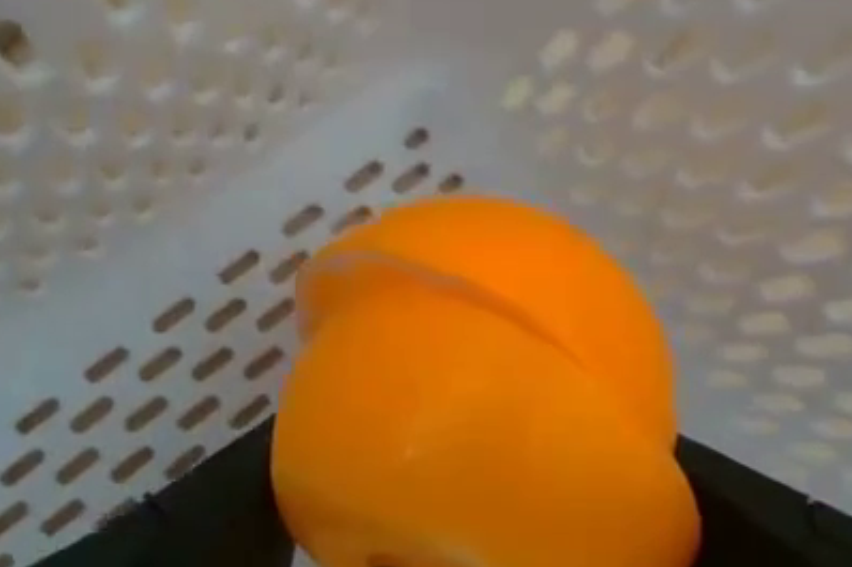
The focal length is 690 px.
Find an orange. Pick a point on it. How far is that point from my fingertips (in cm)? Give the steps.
Where the fingertips would meet: pixel (450, 440), depth: about 10.9 cm
Orange: pixel (489, 503), depth: about 6.3 cm
Ahead = object depth - fingertip depth = 6.3 - 10.9 = -4.6 cm
Right of the fingertips: about -0.1 cm
Down from the fingertips: about -0.2 cm
Total distance = sqrt(ahead^2 + right^2 + down^2) = sqrt((-4.6)^2 + (-0.1)^2 + (-0.2)^2) = 4.6 cm
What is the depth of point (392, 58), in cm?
13.3
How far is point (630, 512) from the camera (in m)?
0.067
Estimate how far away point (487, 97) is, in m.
0.137
